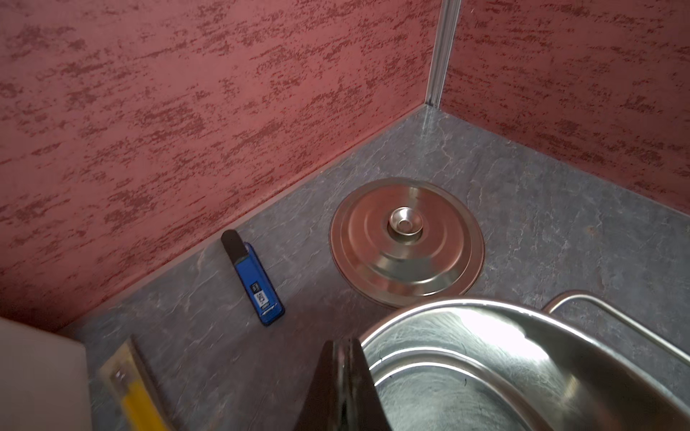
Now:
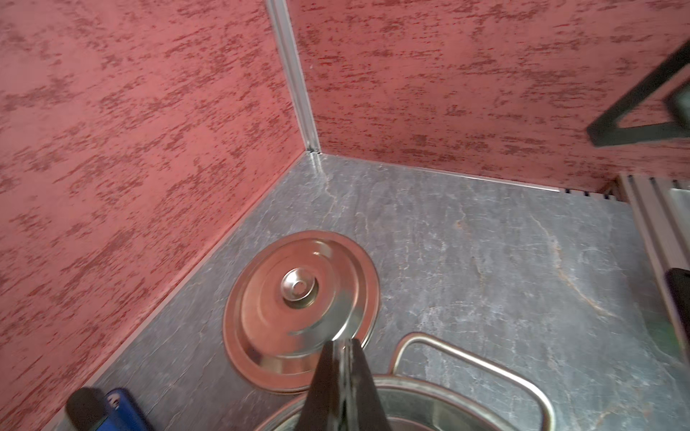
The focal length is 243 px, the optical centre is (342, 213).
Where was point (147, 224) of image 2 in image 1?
[290, 122]
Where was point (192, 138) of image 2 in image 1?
[345, 55]
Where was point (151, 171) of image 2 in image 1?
[309, 76]
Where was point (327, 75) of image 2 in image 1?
[487, 24]
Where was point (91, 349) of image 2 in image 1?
[229, 207]
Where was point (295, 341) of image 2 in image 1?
[394, 267]
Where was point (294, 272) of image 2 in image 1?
[403, 210]
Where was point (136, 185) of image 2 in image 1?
[295, 83]
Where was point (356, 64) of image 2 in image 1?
[531, 18]
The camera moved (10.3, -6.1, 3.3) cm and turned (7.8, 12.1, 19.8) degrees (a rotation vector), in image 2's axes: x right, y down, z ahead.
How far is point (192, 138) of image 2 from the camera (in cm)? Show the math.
Match in image 1: (345, 55)
Lens distortion: small, but non-square pixels can throw off triangulation
Depth by eye ≈ 46.4 cm
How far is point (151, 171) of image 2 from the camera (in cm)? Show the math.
Match in image 1: (309, 76)
Lens distortion: small, but non-square pixels can throw off triangulation
Depth by eye ≈ 41.5 cm
